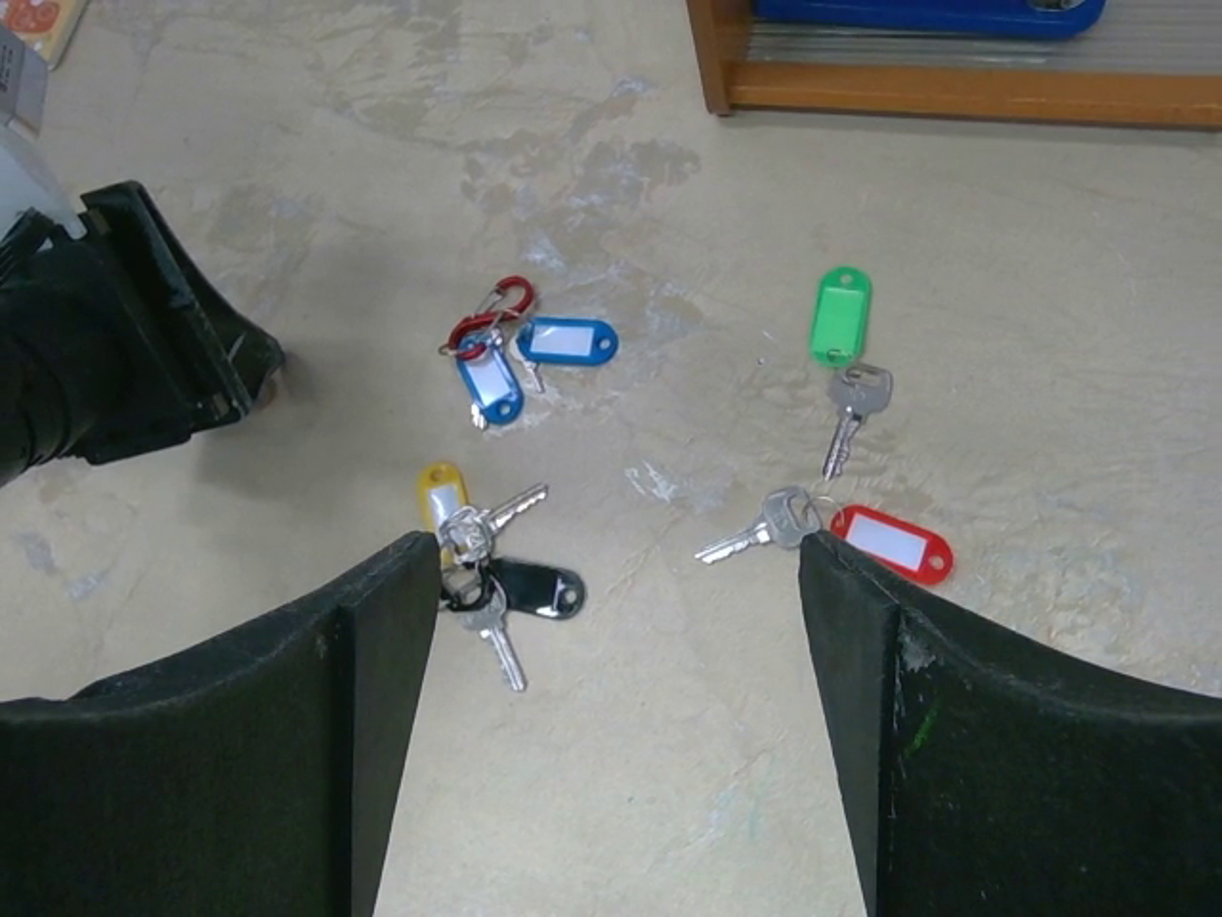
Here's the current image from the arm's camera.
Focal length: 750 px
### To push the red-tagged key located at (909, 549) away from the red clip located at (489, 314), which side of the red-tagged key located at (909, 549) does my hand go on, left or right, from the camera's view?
Left

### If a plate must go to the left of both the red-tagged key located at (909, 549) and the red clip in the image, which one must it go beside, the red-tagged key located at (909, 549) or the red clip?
The red clip

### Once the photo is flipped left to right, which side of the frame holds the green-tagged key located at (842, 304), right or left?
Left

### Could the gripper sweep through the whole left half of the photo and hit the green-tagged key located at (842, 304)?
No

